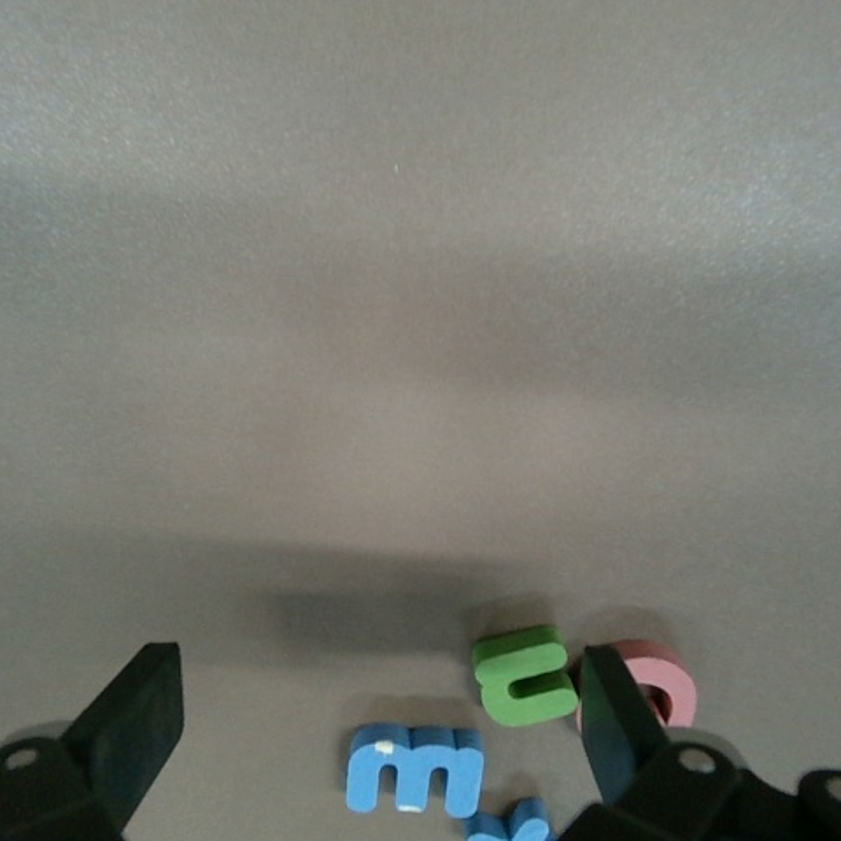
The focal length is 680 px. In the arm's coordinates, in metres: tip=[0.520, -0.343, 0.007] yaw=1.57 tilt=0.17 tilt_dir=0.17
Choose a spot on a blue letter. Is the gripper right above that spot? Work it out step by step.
Blue letter: at (416, 752)
Where the gripper would land: (383, 647)
Offset right in the image ~ 0.008 m
Offset up in the image ~ -0.027 m
Image right, in the arm's axes = (cos(yaw), sin(yaw)) = (cos(1.57), sin(1.57)) = (0.001, 1.000)
Image up, in the arm's axes = (-sin(yaw), cos(yaw)) = (-1.000, 0.001)
Move = offset right * image right + offset up * image up = 0.008 * (0.001, 1.000) + (-0.027) * (-1.000, 0.001) = (0.027, 0.008) m
New position = tip + move = (0.520, -0.343) + (0.027, 0.008) = (0.547, -0.335) m
Distance to move = sqrt(0.027**2 + 0.008**2) = 0.028 m
Lined up (within 0.02 m)? 0.028 >= 0.02, so no
